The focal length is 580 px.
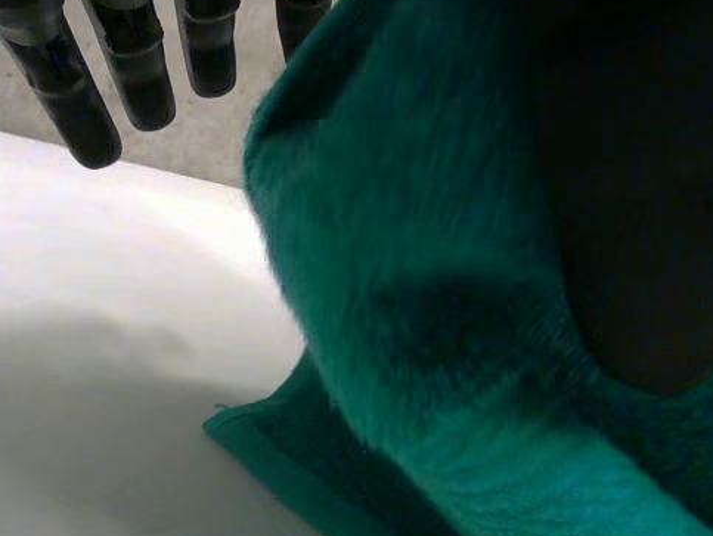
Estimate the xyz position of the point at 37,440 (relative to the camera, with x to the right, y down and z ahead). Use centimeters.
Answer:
(-7.9, 4.3, 13.7)

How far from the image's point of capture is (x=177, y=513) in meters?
0.132

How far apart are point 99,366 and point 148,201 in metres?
0.286

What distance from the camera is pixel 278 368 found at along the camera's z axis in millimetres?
227

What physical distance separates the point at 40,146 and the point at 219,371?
1.417 feet

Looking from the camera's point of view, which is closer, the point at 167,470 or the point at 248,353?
the point at 167,470

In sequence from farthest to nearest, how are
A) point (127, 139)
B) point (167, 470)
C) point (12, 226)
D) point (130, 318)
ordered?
point (127, 139)
point (12, 226)
point (130, 318)
point (167, 470)

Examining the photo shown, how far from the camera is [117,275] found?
259mm

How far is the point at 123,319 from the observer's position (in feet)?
0.714

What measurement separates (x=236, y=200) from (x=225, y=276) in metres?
0.322

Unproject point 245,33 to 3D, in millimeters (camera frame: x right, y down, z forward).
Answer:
(-128, -270, 669)

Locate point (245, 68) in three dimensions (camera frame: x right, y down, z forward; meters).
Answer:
(-0.131, -0.235, 0.685)

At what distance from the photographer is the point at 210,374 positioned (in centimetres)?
20.1

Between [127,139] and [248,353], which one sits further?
[127,139]

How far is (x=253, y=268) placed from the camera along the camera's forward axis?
0.355 m

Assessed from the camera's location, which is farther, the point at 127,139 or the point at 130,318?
the point at 127,139

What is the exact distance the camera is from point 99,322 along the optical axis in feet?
0.682

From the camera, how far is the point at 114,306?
227mm

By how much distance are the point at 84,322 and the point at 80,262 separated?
0.066 m

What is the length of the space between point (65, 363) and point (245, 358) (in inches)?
2.74

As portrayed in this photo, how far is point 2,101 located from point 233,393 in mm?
493

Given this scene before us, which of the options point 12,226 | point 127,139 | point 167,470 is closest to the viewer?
point 167,470

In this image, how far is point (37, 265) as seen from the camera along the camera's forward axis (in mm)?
238
